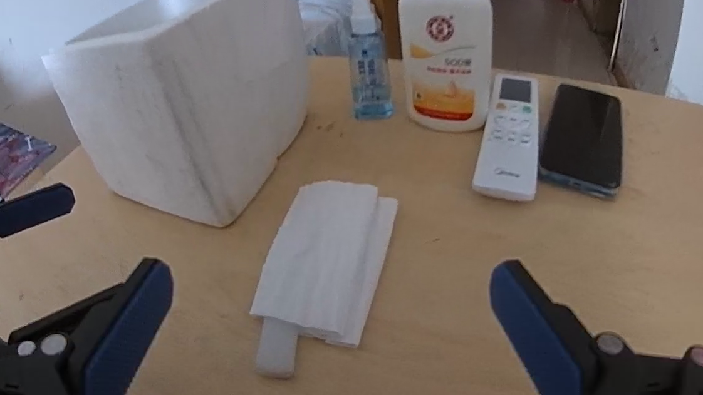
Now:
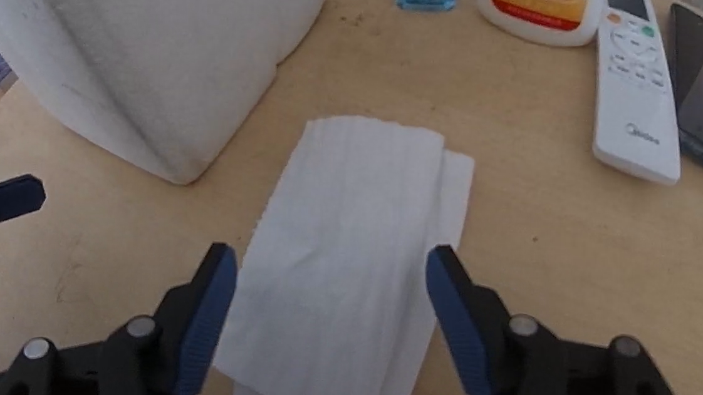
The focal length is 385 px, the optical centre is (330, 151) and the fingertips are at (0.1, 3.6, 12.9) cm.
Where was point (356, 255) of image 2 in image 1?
[330, 250]
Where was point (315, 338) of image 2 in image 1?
[309, 289]
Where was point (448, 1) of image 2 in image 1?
[388, 111]
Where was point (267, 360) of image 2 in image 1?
[284, 302]
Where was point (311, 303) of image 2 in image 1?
[306, 273]
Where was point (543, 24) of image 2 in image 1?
[448, 119]
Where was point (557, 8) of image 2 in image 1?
[455, 107]
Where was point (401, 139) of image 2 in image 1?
[353, 190]
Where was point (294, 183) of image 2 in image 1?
[293, 219]
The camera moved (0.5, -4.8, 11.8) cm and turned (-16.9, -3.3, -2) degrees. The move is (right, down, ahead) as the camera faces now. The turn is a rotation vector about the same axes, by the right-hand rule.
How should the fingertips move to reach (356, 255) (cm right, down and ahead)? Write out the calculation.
Match in image 1: (330, 250)
Lens distortion: small
Corrected for the turn = (330, 250) rotated by (16.9, 3.3, 2) degrees = (351, 135)
Parallax in y = 135 - 255 = -120 px
Pixels from centre = 135 - 151 = -16 px
Depth = (focal length · move down - pixels from centre · move ahead) / parallax = (385 · (-4.8) - (-16) · 11.8) / (-120) = (-1848 - (-188.8)) / (-120) = -1659.2 / (-120) = 13.8 cm
Right of the camera = (x - centre x) · depth / focal length = (356 - 330) · 13.8 / 385 = 0.9 cm
Down from the camera = (y - centre y) · depth / focal length = (255 - 151) · 13.8 / 385 = 3.7 cm
From the fingertips = (right, down, depth) - fingertips = (0.9, 3.7, 13.8) - (0.1, 3.6, 12.9) = (0.8, 0.1, 0.9) cm
If I closed now, would that point be between the fingertips? maybe
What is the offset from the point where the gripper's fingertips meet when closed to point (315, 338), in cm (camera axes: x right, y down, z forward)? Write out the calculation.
Match in image 1: (309, 289)
Lens distortion: large, but it mostly cancels out here
Corrected for the turn = (309, 289) rotated by (16.9, 3.3, 2) degrees = (329, 169)
Parallax in y = 169 - 338 = -169 px
Pixels from centre = 169 - 151 = 18 px
Depth = (focal length · move down - pixels from centre · move ahead) / parallax = (385 · (-4.8) - 18 · 11.8) / (-169) = (-1848 - 212.4) / (-169) = -2060.4 / (-169) = 12.2 cm
Right of the camera ≈ -0.5 cm
Down from the camera ≈ 6.5 cm
From the fingertips = (right, down, depth) - fingertips = (-0.5, 6.5, 12.2) - (0.1, 3.6, 12.9) = (-0.6, 2.9, -0.7) cm
If I closed now, would that point be between the fingertips? no
